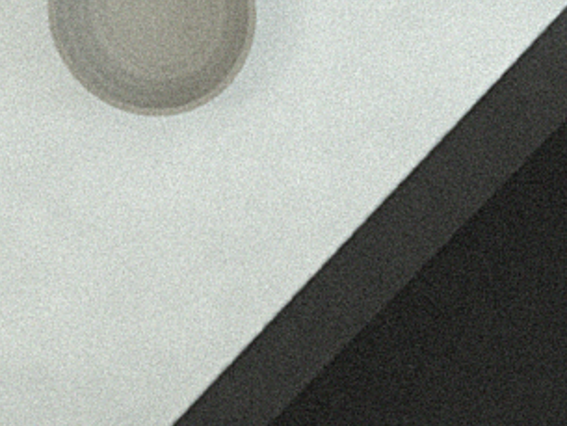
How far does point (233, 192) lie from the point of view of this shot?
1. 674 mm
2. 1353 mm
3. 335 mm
3. 335 mm
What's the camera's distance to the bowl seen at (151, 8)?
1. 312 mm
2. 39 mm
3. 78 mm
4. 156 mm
1. 312 mm
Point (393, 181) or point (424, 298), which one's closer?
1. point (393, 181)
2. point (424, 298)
1. point (393, 181)
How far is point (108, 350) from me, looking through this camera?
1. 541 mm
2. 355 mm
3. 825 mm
2. 355 mm
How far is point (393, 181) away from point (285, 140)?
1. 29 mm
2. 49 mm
2. 49 mm
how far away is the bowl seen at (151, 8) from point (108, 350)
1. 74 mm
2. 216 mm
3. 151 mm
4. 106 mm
3. 151 mm
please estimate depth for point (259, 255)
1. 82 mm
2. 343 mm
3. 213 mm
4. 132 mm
2. 343 mm
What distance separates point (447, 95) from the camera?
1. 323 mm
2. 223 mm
1. 323 mm
